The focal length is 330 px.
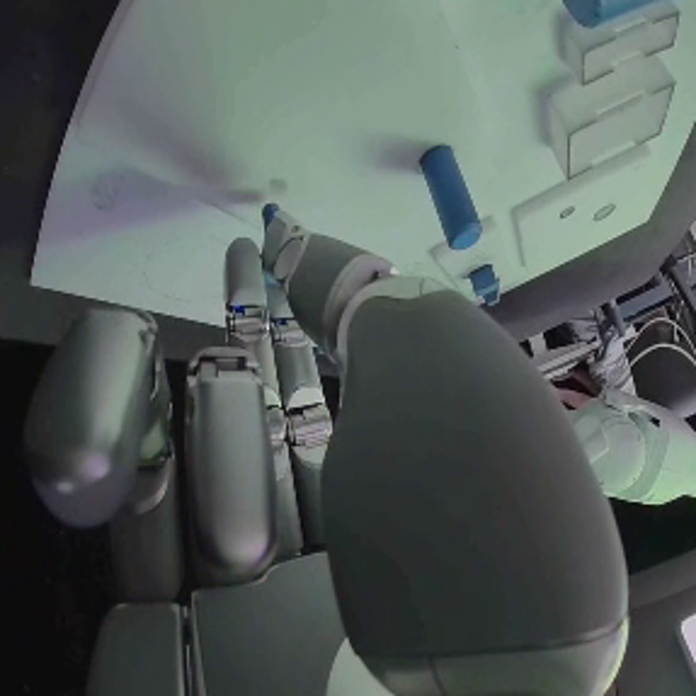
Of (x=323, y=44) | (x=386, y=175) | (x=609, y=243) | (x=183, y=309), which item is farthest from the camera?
(x=609, y=243)

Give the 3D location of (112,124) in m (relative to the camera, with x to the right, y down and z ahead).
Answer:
(-0.088, -0.067, 0.093)

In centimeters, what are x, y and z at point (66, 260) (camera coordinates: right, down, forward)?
(-16.2, -4.1, 14.5)

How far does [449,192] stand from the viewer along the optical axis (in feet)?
0.43

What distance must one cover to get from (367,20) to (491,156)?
10.3 cm

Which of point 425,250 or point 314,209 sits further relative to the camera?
point 425,250

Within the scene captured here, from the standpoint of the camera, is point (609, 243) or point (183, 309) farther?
point (609, 243)

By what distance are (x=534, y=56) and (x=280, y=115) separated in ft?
0.37

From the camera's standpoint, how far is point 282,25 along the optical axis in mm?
87

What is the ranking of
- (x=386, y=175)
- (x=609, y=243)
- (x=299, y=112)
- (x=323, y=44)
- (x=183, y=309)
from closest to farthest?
(x=323, y=44)
(x=299, y=112)
(x=386, y=175)
(x=183, y=309)
(x=609, y=243)

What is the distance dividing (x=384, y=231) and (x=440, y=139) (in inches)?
2.68

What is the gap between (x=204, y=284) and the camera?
0.677 feet

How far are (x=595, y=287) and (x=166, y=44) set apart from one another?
60.5 centimetres

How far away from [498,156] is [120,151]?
7.40 inches

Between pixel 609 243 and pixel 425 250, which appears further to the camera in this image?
pixel 609 243

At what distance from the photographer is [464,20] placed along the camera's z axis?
0.309 ft

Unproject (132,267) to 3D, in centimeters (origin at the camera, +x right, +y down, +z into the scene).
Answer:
(-13.0, -3.9, 17.1)

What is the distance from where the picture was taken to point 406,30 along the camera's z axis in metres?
0.10

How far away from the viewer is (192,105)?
0.10 meters

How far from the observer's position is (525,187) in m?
0.19

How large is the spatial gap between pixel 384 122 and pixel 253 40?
6.4 cm

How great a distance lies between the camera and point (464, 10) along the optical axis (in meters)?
0.09

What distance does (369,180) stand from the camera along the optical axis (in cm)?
16.2
